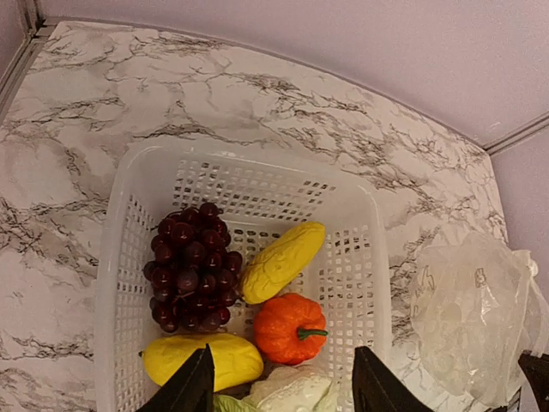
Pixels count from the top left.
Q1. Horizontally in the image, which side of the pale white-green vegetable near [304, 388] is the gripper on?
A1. left

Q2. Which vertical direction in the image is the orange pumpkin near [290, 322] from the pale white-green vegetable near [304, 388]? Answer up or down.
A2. up

